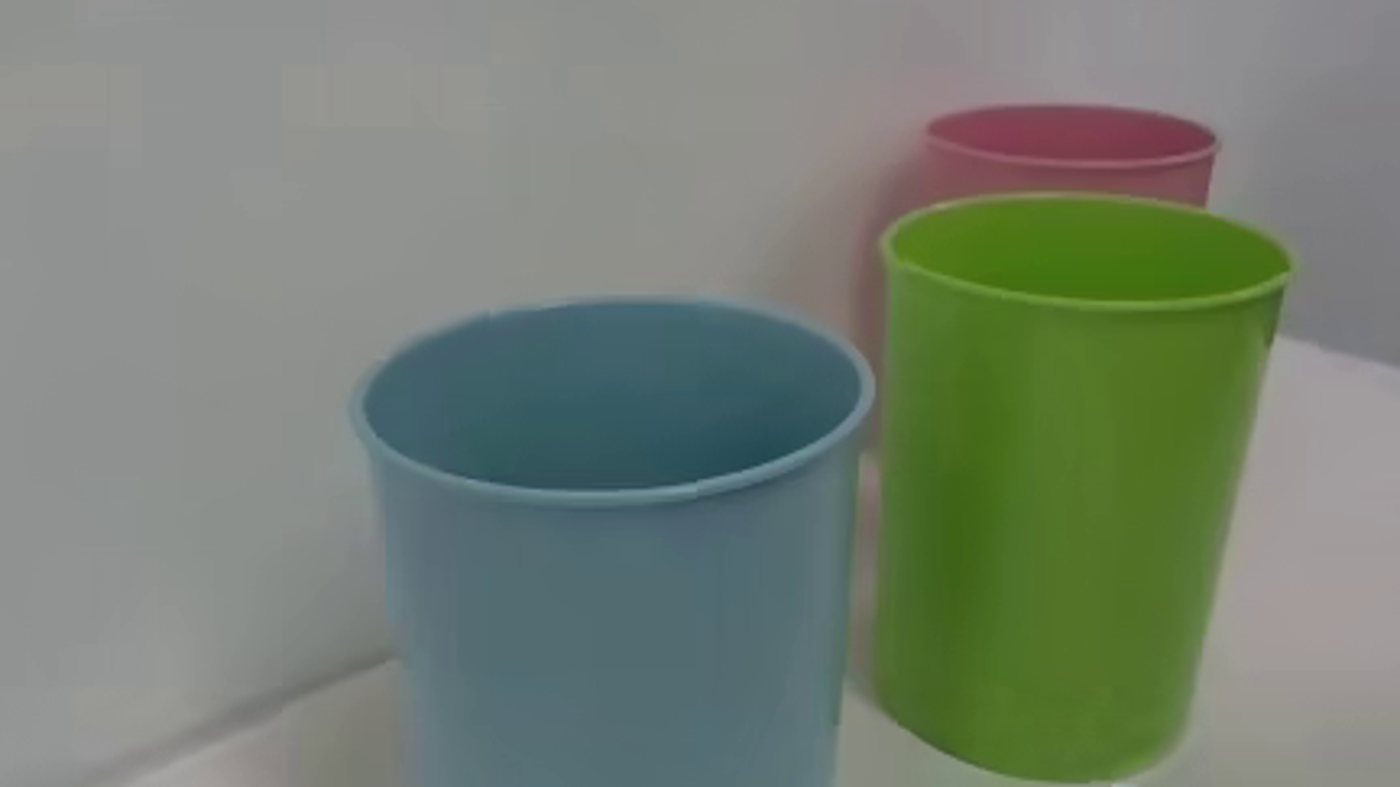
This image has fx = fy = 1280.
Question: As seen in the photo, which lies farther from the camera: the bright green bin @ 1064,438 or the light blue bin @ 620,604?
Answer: Probably the bright green bin.

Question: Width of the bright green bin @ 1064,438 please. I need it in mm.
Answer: About 144 mm, judging by the image.

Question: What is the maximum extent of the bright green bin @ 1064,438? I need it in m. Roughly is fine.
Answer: Roughly 0.27 m at its longest.

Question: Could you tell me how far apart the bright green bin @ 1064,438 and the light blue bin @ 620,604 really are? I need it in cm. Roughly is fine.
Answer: They're about 23 cm apart.

